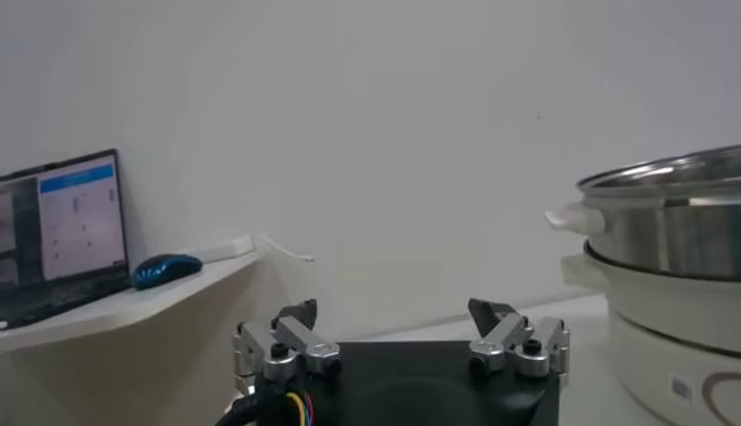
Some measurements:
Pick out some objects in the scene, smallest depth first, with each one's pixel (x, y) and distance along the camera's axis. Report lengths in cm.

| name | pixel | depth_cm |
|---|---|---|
| white electric steamer pot | [662, 244] | 29.5 |
| blue computer mouse | [158, 270] | 49.4 |
| white power adapter | [235, 248] | 63.4 |
| black laptop | [63, 245] | 69.9 |

